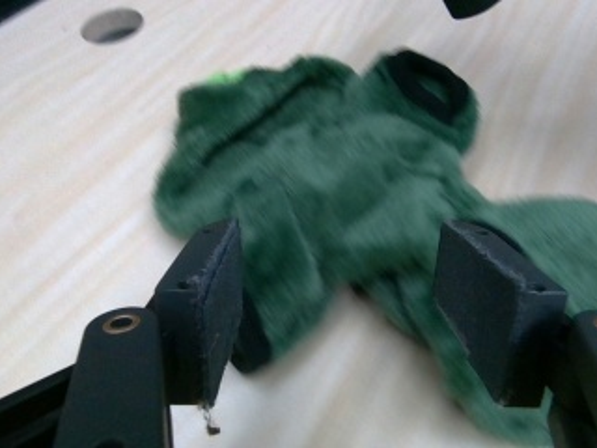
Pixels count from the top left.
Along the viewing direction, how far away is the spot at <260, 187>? approximately 17.4 centimetres
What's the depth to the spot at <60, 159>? approximately 25.4 centimetres
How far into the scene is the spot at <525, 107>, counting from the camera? approximately 25.5 centimetres
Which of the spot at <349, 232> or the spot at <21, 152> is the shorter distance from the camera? the spot at <349, 232>
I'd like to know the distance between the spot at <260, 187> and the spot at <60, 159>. approximately 15.6 centimetres
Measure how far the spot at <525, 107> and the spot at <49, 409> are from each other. approximately 28.5 centimetres
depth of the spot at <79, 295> approximately 20.3 centimetres
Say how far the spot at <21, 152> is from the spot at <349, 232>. approximately 22.5 centimetres
